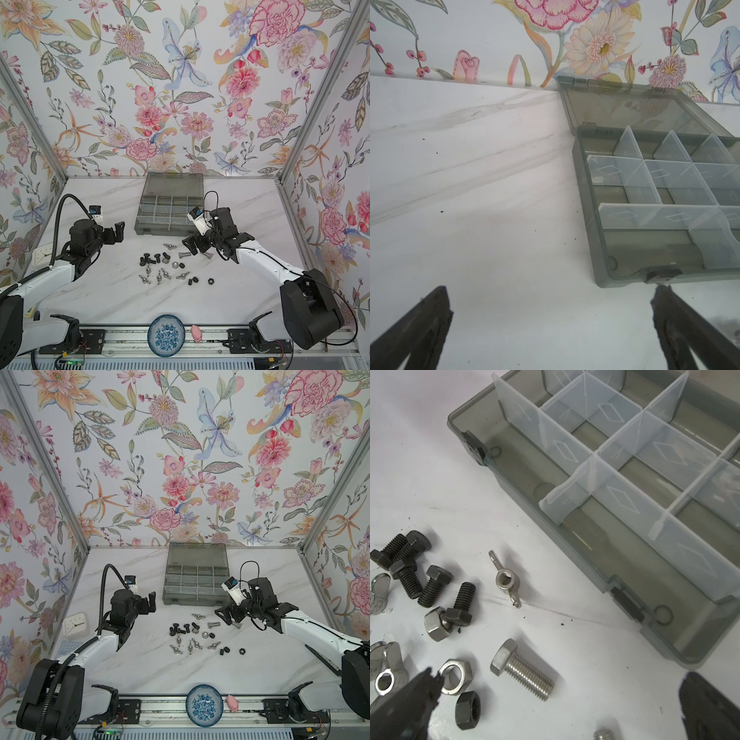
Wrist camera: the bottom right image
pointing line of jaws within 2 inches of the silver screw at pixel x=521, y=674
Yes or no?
no
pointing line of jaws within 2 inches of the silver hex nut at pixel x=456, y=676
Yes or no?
no
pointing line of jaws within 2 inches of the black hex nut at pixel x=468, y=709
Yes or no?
no
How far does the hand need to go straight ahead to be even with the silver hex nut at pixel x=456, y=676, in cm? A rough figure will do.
8 centimetres
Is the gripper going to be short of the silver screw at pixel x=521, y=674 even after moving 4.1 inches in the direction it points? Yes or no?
no
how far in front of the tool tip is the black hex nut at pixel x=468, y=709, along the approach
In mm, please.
52 millimetres
